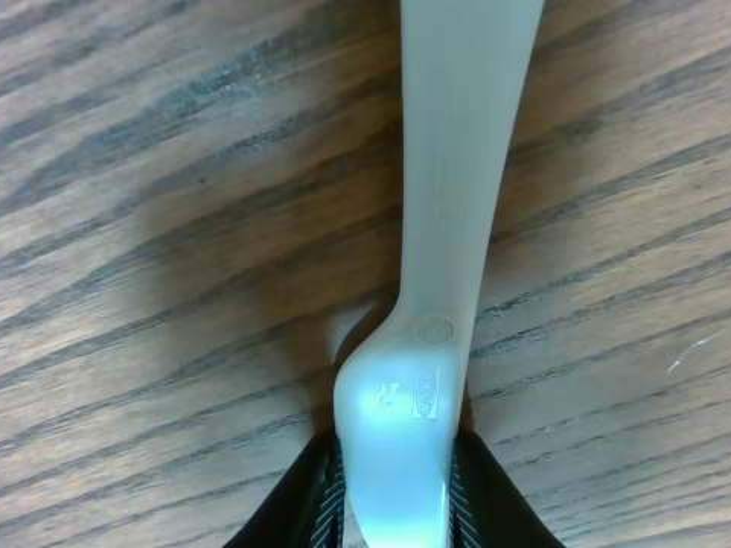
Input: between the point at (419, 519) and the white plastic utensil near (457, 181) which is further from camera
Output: point at (419, 519)
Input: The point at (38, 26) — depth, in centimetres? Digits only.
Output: 6.4
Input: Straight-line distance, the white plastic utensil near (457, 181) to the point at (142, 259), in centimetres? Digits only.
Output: 5.0
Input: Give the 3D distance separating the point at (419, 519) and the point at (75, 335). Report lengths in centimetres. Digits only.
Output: 7.1
